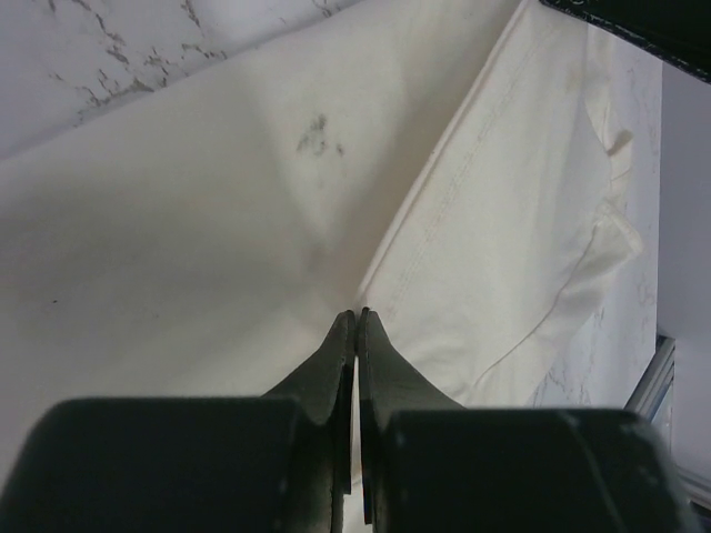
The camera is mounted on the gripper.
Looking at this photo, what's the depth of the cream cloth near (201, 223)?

13.2cm.

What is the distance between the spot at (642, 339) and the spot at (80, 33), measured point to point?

56.6cm.

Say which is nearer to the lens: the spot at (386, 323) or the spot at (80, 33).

The spot at (80, 33).

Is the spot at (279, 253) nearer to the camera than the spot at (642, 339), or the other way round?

The spot at (279, 253).

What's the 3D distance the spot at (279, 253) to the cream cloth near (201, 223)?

2.9cm.

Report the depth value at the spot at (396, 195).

18.6cm.

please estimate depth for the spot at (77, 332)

11.5cm.

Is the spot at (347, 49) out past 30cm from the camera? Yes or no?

No.

